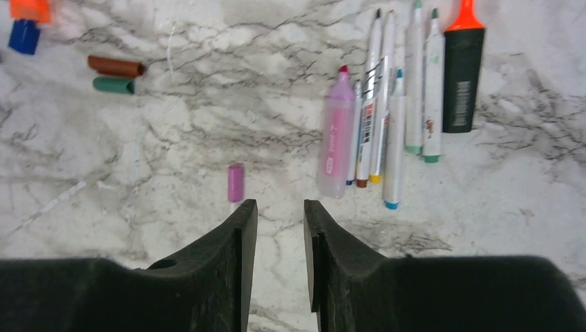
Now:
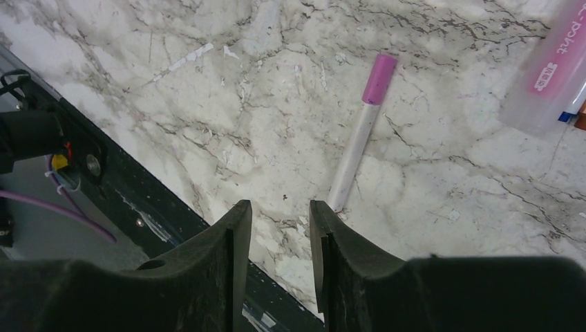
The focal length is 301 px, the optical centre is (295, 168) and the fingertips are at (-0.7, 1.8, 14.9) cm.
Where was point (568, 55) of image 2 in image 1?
[335, 152]
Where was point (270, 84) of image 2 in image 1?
[151, 203]
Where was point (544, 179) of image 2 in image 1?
[356, 218]
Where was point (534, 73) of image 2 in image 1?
[324, 163]
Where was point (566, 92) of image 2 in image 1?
[342, 171]
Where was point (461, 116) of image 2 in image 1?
[297, 193]
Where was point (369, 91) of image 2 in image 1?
[231, 191]
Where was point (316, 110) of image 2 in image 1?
[196, 213]
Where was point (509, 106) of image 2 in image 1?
[320, 181]
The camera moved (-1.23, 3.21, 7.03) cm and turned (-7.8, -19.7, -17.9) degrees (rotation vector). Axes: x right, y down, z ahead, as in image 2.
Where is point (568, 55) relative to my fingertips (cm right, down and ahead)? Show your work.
In image 1: (335, 152)
Lens distortion: small
Corrected for the turn = (335, 152) rotated by (7.8, 19.7, 17.9) degrees = (461, 139)
Disparity in x = 461 − 568 = -107 px
Pixels from centre = 461 − 295 = 166 px
Depth = (focal length × move right − pixels from centre × move ahead) / disparity = (301 × (-1.23) − 166 × 7.03) / (-107) = (-370.23 − 1166.98) / (-107) = -1537.21 / (-107) = 14.4 cm
Right of the camera ≈ 13.3 cm
Down from the camera ≈ -5.5 cm
From the fingertips = (right, down, depth) − fingertips = (13.3, -5.5, 14.4) − (-0.7, 1.8, 14.9) = (14.0, -7.3, -0.5) cm
Between the fingers? no
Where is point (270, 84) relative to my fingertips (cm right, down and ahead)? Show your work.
In image 1: (151, 203)
Lens distortion: small
Corrected for the turn = (151, 203) rotated by (7.8, 19.7, 17.9) degrees = (265, 134)
Disparity in y = 134 − 84 = 50 px
Pixels from centre = 134 − 168 = -34 px
Depth = (focal length × move down − pixels from centre × move ahead) / disparity = (301 × 3.21 − (-34) × 7.03) / 50 = (966.21 − (-239.02)) / 50 = 1205.23 / 50 = 24.1 cm
Right of the camera = (x − centre x) × depth / focal length = (270 − 295) × 24.1 / 301 = -2.0 cm
Down from the camera = (y − centre y) × depth / focal length = (84 − 168) × 24.1 / 301 = -6.7 cm
From the fingertips = (right, down, depth) − fingertips = (-2.0, -6.7, 24.1) − (-0.7, 1.8, 14.9) = (-1.3, -8.5, 9.2) cm
Between the fingers? no
